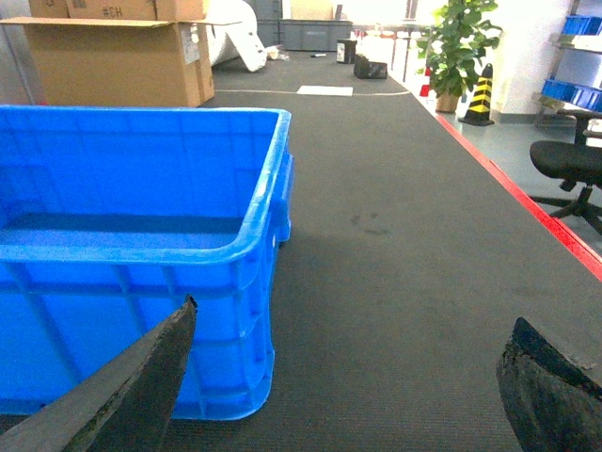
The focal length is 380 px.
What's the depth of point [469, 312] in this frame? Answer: 16.0 inches.
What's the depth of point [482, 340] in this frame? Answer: 14.6 inches.
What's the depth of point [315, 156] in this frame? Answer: 32.6 inches.
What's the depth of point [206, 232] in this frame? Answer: 20.4 inches.
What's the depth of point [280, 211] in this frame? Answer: 12.9 inches.
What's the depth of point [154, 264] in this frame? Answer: 7.9 inches.
